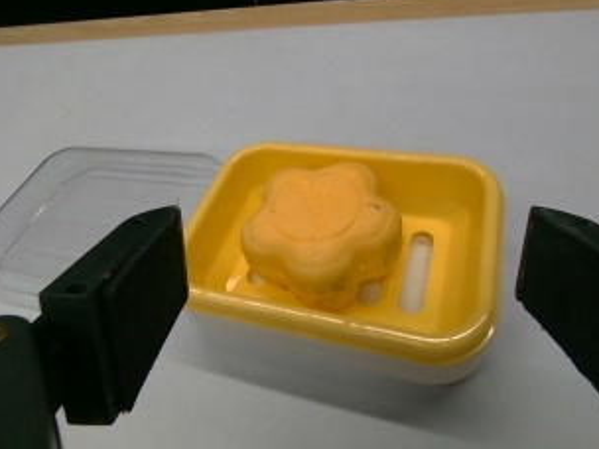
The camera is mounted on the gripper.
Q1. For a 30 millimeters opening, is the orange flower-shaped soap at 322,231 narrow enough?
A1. no

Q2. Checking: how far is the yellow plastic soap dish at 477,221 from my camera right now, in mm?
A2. Roughly 171 millimeters from the viewpoint.

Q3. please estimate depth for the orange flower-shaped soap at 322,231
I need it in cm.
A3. Approximately 16.1 centimeters.

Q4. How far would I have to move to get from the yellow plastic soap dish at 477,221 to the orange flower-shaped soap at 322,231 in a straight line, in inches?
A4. Best guess: 2.5 inches.

